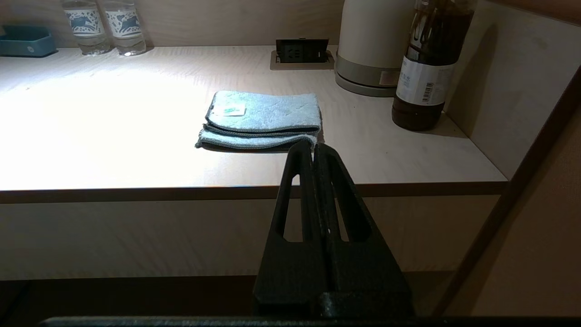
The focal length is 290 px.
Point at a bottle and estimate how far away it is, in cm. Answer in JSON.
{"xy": [442, 18], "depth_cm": 31.4}
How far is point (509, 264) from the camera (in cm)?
34.4
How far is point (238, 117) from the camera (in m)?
0.390
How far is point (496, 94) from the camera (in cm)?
33.7
